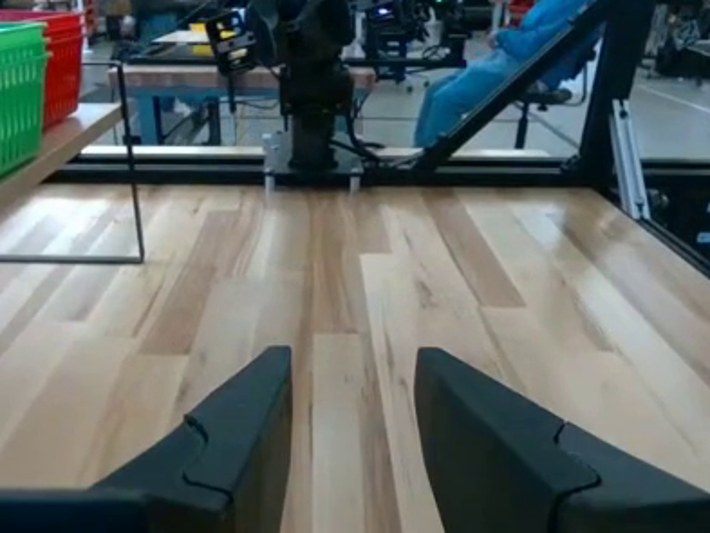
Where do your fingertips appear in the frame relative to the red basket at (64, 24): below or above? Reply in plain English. The fingertips appear below the red basket at (64, 24) in the frame.
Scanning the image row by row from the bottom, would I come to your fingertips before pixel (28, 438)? No.
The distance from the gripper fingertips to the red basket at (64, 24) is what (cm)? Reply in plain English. The red basket at (64, 24) lies roughly 39.3 cm from the fingertips.
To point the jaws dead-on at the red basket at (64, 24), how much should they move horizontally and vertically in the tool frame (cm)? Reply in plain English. Aligning the claw with the red basket at (64, 24) in the gripper frame takes 18.2 cm to the left and 8.0 cm up.
